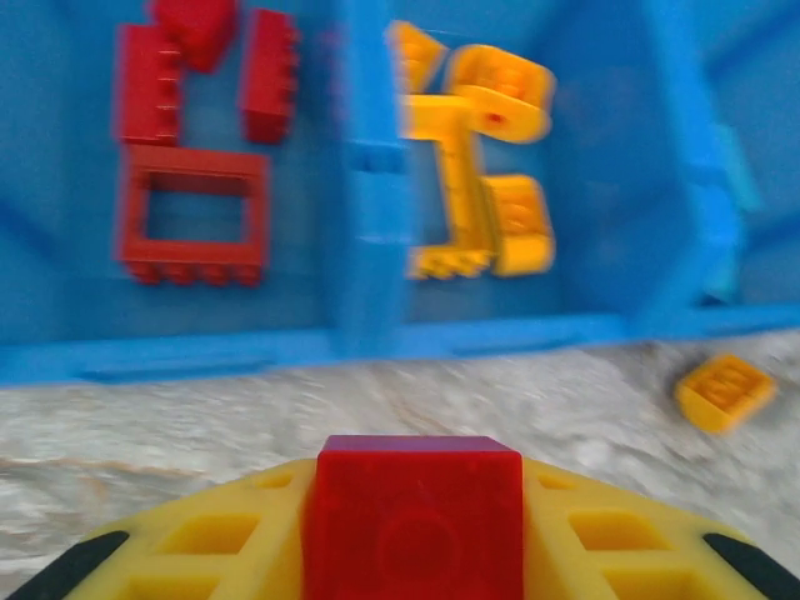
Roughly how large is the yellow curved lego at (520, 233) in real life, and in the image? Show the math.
True size ≈ 5.9 cm
Endpoints: (513, 175), (525, 272)
Size in pixels = √((525 - 513)² + (272 - 175)²) = 98 px
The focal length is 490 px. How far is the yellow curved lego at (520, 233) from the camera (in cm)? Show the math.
Depth = focal length · true size / size in pixels = 490 · 5.9 / 98 = 29.5 cm
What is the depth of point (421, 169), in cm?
30.2
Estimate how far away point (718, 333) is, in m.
0.294
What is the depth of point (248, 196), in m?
0.259
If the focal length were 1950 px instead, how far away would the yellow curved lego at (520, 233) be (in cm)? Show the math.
Depth = focal length · true size / size in pixels = 1950 · 5.9 / 98 = 117.4 cm
